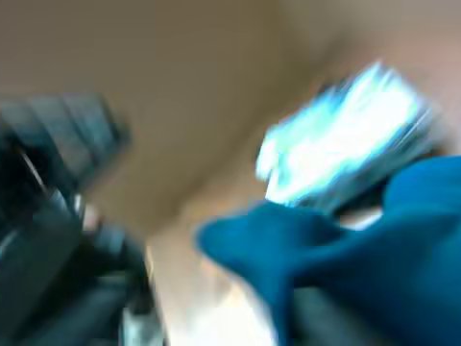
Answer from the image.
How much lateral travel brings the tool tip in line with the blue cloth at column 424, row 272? Right 0.073 m.
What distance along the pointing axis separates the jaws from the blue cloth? 0.011 m.
